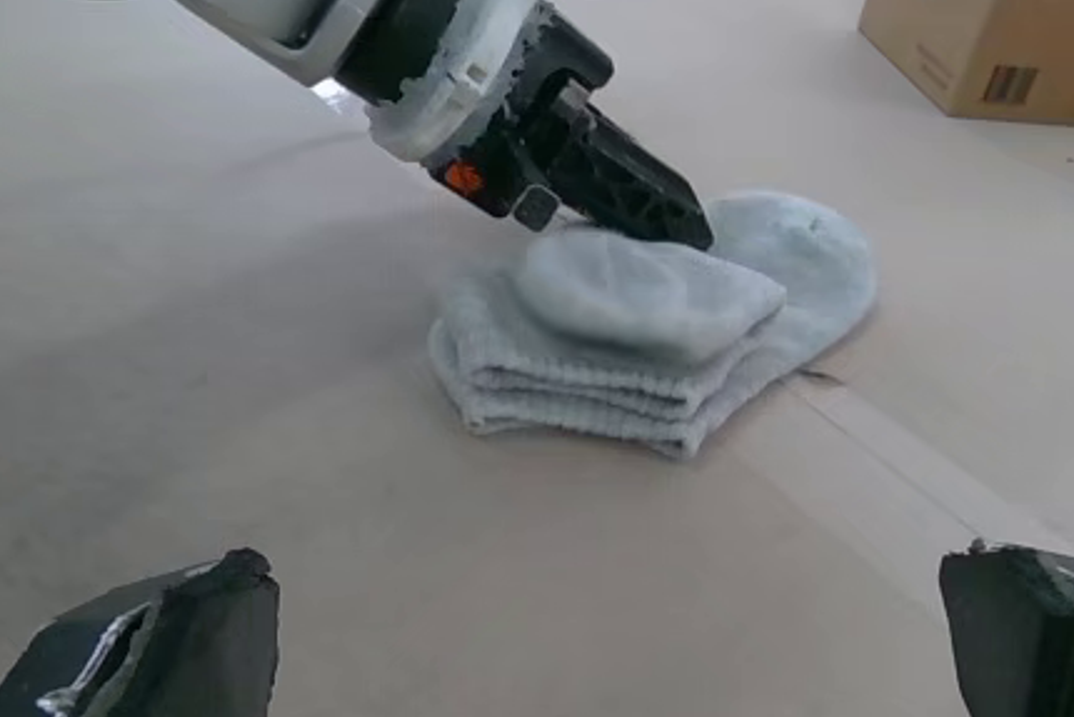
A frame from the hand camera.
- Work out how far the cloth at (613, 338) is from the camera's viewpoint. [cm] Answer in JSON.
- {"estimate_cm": 27.8}
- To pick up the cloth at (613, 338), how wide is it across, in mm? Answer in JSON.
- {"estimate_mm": 66}
